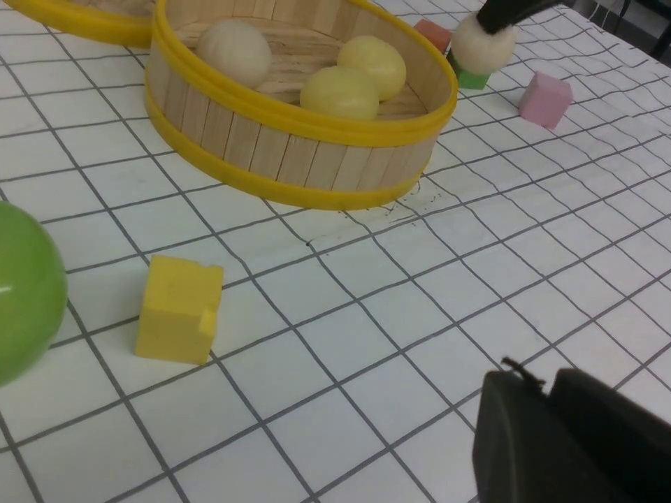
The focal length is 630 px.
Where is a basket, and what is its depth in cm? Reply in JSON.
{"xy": [308, 159], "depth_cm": 38.3}
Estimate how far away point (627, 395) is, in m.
0.354
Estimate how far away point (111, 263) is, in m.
0.324
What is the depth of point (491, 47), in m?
0.539
